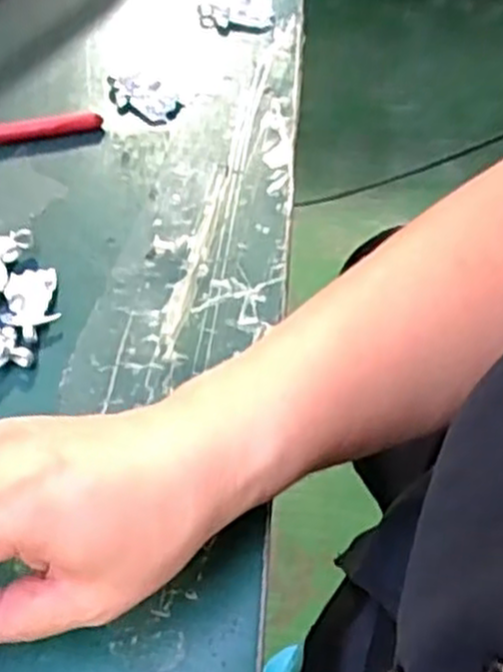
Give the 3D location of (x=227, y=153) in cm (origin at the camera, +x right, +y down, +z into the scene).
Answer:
(-1.3, -9.0, 42.6)

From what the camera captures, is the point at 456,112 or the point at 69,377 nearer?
the point at 69,377

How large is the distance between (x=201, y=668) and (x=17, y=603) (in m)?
0.071

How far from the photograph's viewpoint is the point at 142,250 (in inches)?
15.30

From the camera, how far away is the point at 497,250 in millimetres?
305

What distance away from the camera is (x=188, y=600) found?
28.4 centimetres

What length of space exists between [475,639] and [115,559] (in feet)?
0.375

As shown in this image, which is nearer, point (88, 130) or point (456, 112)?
point (88, 130)

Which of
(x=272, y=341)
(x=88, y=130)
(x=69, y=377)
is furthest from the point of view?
(x=88, y=130)

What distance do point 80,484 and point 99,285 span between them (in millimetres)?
167

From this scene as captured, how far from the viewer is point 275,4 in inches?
19.48

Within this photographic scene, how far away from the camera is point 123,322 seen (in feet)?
1.200

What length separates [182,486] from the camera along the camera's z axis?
24.5 cm

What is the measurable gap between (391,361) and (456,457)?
0.254 feet

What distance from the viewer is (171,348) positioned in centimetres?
35.2

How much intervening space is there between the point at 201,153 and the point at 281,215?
0.059 metres

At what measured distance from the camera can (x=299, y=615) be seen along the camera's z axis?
98.4 cm

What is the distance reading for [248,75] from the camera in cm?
46.1

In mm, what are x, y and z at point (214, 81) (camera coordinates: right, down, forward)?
(-21, -134, 458)

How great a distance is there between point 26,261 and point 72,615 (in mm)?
196

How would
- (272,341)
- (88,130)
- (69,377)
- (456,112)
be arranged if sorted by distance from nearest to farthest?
(272,341) → (69,377) → (88,130) → (456,112)

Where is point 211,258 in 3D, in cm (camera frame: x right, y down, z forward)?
(-2.0, -3.4, 38.4)

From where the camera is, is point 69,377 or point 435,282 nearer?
point 435,282
